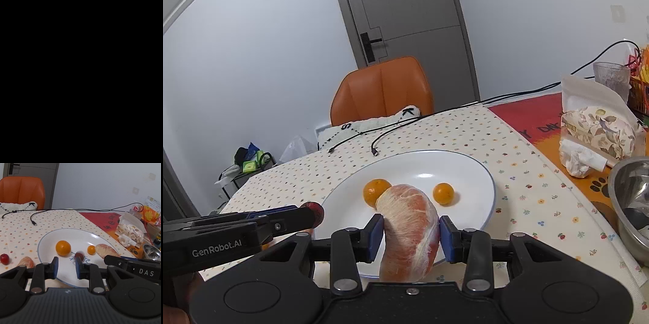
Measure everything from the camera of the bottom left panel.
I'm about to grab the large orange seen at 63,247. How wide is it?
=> About 3.8 cm.
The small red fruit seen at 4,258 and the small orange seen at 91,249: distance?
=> 22.3 cm or so.
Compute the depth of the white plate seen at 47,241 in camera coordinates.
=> Approximately 26.6 cm.
